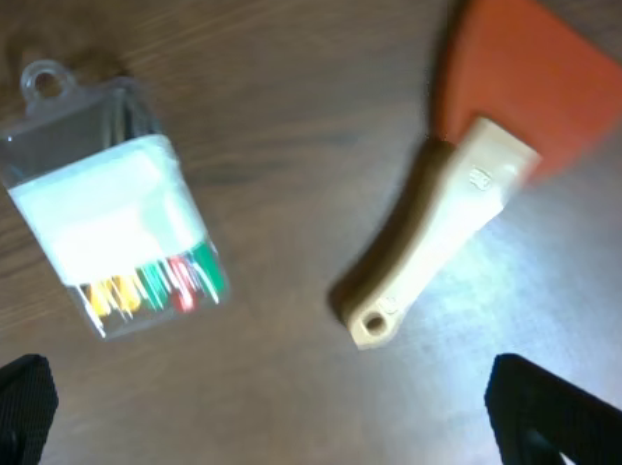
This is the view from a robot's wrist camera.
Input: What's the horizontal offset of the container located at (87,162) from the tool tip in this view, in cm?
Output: 7.3 cm to the left.
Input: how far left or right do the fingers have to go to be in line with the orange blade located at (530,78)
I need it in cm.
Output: From here, 12.1 cm to the right.
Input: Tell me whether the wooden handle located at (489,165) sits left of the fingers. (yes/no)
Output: No
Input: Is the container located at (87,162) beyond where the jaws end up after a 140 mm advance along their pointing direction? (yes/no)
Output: No
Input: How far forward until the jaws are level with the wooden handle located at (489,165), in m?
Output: 0.130 m in the pointing direction.
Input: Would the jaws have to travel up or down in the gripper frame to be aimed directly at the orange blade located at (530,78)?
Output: It's up in the gripper's frame.
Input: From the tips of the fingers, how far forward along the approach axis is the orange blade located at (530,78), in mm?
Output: 142 mm from the fingertips.
